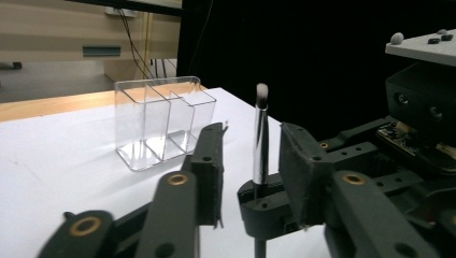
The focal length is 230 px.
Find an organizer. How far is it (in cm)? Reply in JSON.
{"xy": [165, 106], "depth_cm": 27.8}
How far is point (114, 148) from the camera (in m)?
0.328
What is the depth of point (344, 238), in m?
0.065
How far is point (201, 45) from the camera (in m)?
1.400
